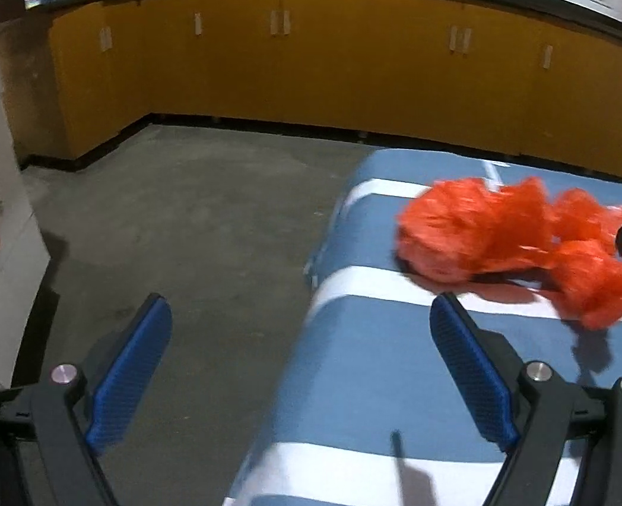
Question: Which of the concrete floor at x=198, y=219 and the bags at x=511, y=242 is the camera farther from?
Answer: the concrete floor

Question: Does the spot at x=198, y=478 fall at a range of less than 9 inches from the camera?
Answer: nope

Question: Please tell me the depth of the spot at x=586, y=15 as seen from the camera.
Answer: 48.9 inches

Question: need distance the bags at x=511, y=242 to the concrete floor at x=198, y=219
Answer: 42.5 inches

